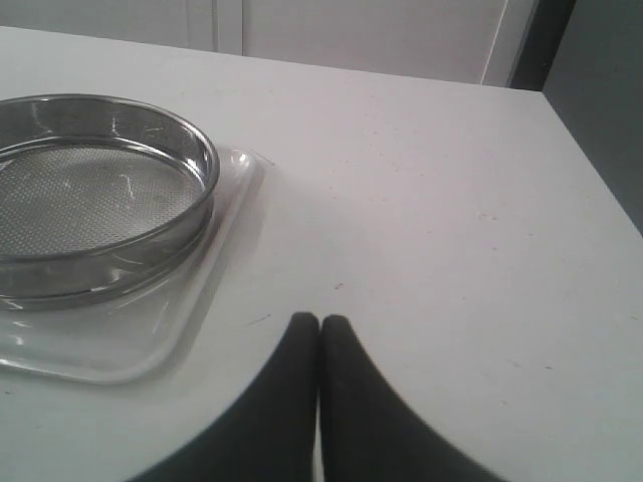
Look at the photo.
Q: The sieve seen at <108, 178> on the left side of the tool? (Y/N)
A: Y.
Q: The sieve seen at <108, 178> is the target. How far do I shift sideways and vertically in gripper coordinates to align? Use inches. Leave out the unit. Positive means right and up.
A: -6.7, -1.5
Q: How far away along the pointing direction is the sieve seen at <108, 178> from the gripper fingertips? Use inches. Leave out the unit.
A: 11.7
